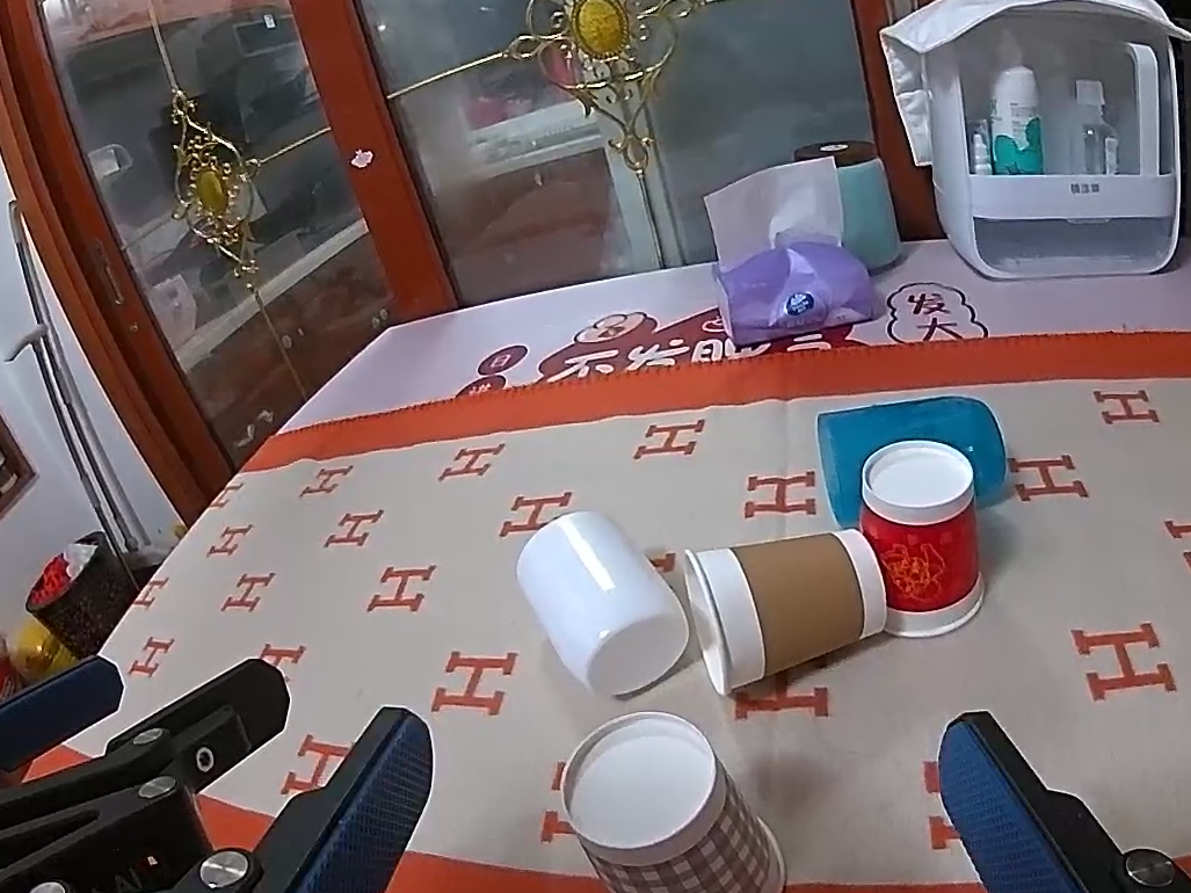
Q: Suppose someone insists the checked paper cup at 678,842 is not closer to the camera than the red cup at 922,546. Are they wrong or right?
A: wrong
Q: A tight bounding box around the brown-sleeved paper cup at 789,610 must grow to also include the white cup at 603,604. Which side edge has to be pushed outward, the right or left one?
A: left
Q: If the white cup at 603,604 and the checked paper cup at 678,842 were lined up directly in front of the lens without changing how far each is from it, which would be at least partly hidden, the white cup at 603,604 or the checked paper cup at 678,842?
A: the white cup
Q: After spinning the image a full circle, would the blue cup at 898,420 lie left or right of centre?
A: right
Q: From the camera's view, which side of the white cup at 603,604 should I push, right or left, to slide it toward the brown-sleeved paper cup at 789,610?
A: left
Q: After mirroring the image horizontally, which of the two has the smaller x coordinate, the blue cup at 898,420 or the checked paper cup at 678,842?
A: the blue cup
